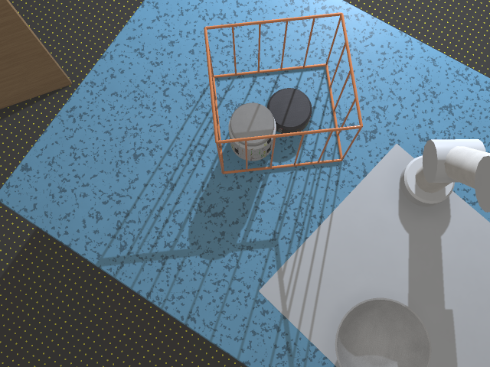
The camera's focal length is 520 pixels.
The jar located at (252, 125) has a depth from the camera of 901 mm.
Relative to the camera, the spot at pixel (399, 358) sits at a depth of 890 mm.
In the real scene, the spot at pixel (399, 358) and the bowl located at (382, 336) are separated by 45 mm, point to point.
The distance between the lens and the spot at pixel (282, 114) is 971 mm.
